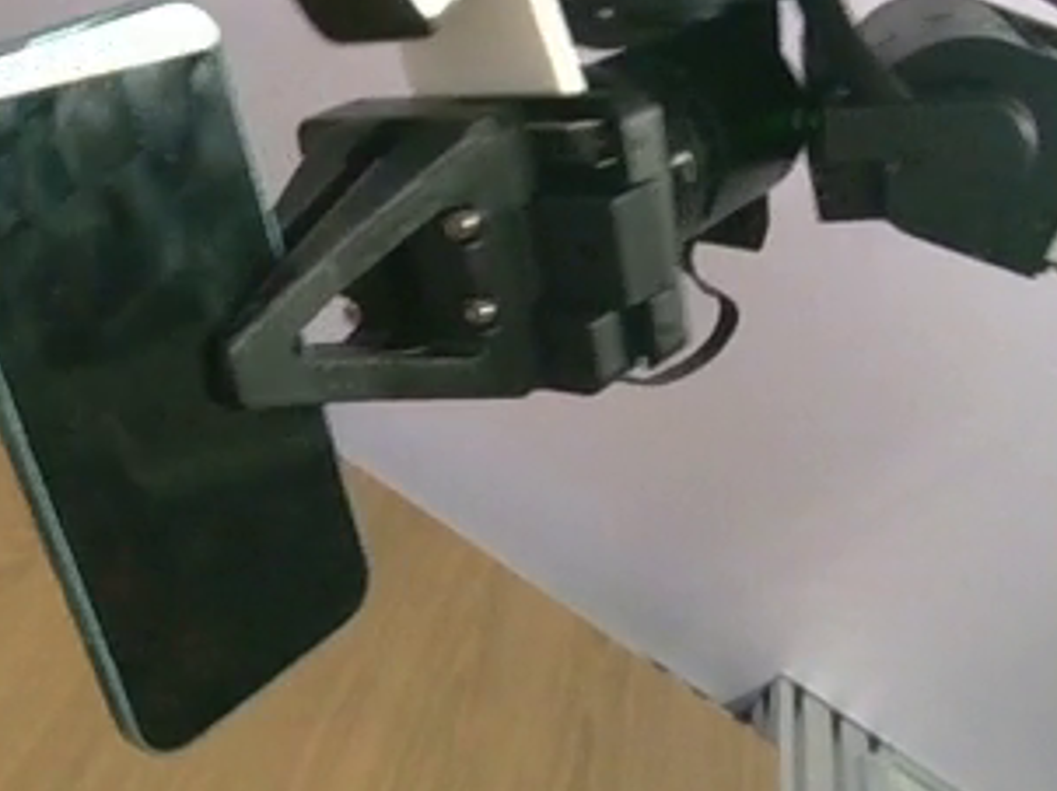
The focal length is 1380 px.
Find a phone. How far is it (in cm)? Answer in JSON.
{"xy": [85, 194], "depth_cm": 25.7}
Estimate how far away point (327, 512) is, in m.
0.310
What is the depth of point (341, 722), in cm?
61.7
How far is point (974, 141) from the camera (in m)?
0.354
